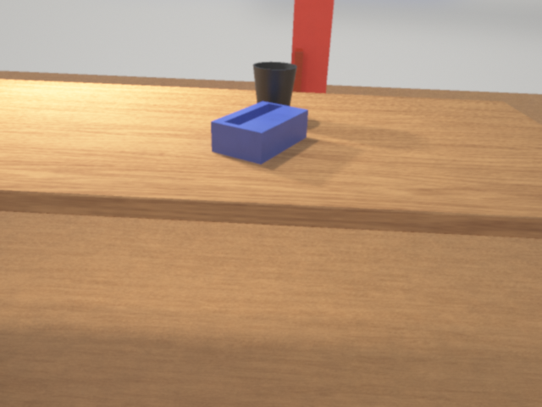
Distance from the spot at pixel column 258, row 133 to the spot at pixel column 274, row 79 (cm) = 18.9
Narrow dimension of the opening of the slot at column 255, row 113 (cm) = 2.8
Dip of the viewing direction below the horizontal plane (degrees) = 27
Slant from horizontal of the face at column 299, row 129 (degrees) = 90
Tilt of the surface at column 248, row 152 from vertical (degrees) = 0
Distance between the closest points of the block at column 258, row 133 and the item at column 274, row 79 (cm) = 2.1
